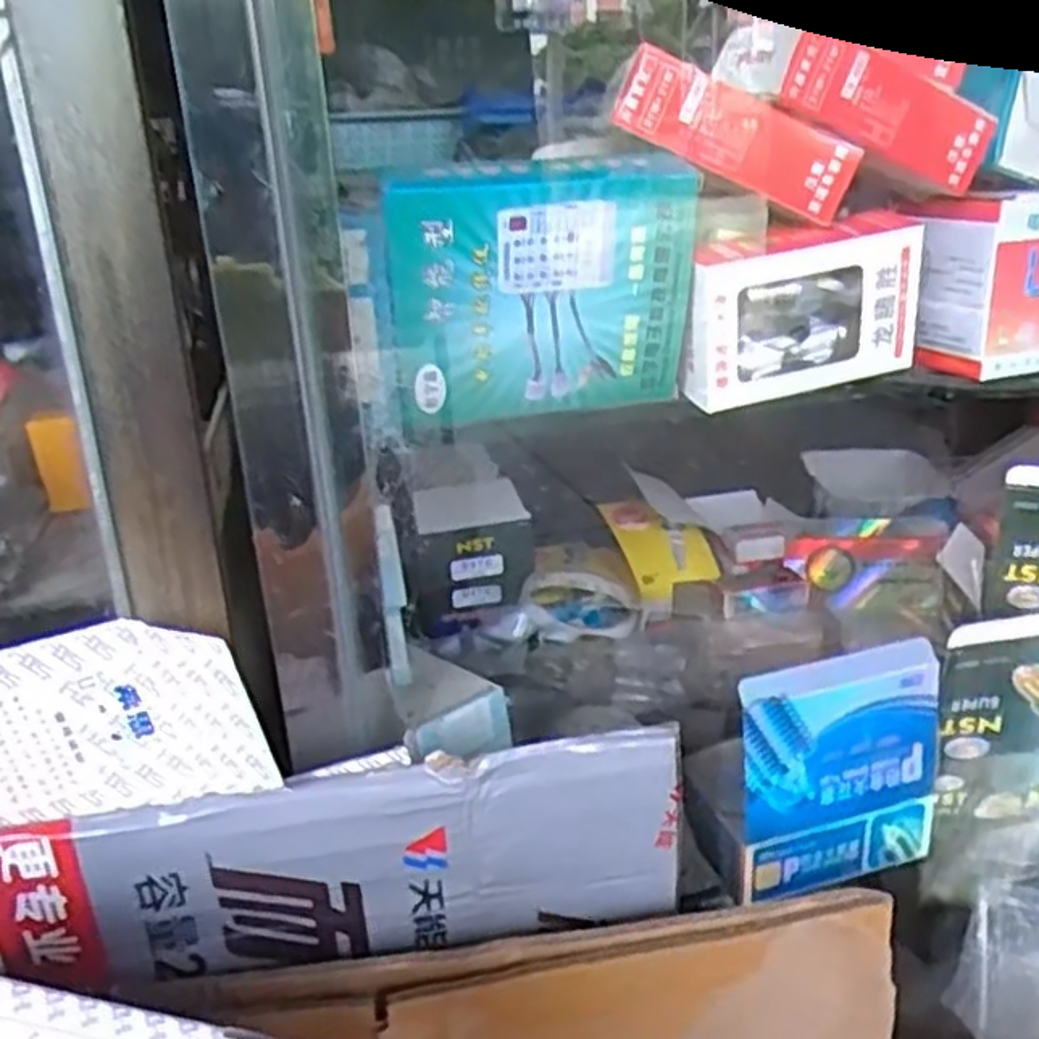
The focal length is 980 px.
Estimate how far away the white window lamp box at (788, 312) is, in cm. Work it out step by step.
Edge pixels: (686, 334), (920, 282)
True size ≈ 11.4 cm
Size in pixels = √((920 - 686)² + (334 - 282)²) = 240 px
Depth = focal length × true size / size in pixels = 980 × 11.4 / 240 = 46.5 cm
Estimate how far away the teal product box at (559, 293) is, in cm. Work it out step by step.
Edge pixels: (388, 293), (691, 293)
True size ≈ 13.5 cm
Size in pixels = 691 - 388 = 303 px
Depth = focal length × true size / size in pixels = 980 × 13.5 / 303 = 43.7 cm
